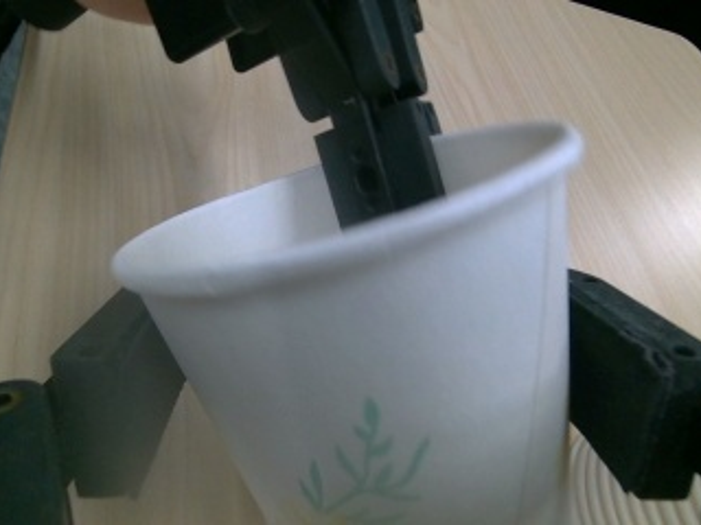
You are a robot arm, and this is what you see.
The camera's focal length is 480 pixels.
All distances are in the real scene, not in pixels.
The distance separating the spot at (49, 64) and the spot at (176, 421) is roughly 16.5 cm.
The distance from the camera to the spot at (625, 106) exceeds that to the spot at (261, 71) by 14.1 cm.
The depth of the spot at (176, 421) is 14.8 cm.
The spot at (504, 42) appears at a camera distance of 36.8 cm.
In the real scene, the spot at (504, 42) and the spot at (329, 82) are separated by 33.0 cm, point to point.
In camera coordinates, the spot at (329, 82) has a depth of 9.2 cm.
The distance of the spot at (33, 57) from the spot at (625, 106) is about 40.5 cm.
